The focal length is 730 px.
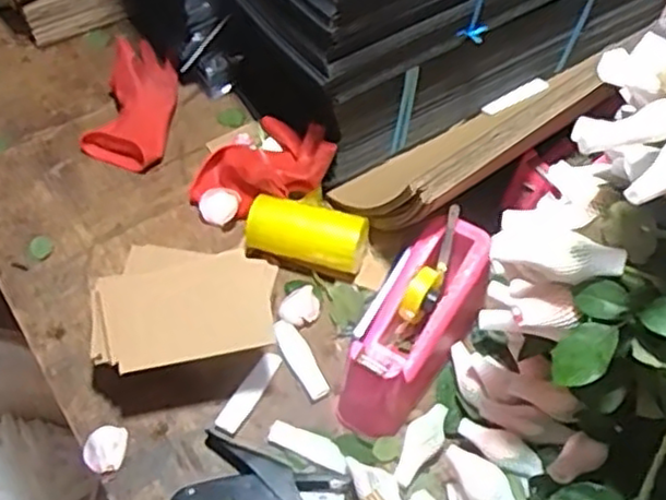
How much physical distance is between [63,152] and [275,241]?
0.32m

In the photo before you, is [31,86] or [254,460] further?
[31,86]

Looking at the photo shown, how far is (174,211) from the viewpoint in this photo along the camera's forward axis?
848mm

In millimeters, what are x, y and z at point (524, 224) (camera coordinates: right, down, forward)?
(137, -18, 521)

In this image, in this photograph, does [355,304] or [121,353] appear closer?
[121,353]

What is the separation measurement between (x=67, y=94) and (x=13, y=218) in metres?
0.21

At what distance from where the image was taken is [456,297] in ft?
2.23

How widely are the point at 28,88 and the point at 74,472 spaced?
754 millimetres

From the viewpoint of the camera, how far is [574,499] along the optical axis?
55.5cm

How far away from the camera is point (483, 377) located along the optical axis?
2.213 ft

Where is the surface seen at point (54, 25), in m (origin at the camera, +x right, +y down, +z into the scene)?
(-0.384, -0.309, 1.018)

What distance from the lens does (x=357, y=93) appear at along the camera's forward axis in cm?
74.3

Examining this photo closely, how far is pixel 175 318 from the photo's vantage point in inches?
26.49

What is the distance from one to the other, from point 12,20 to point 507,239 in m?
0.85

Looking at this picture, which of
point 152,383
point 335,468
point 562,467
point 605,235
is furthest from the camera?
point 152,383

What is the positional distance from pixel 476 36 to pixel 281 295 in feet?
1.15

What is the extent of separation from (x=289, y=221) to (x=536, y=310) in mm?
327

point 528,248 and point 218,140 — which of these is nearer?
point 528,248

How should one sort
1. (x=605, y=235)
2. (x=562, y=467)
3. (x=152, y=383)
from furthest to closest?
1. (x=152, y=383)
2. (x=562, y=467)
3. (x=605, y=235)

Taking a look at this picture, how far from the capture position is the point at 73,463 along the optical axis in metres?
1.40

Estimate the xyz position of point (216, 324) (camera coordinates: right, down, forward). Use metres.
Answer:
(-0.105, 0.068, 0.667)

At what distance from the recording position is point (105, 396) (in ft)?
2.37

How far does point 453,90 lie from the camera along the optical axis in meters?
0.85
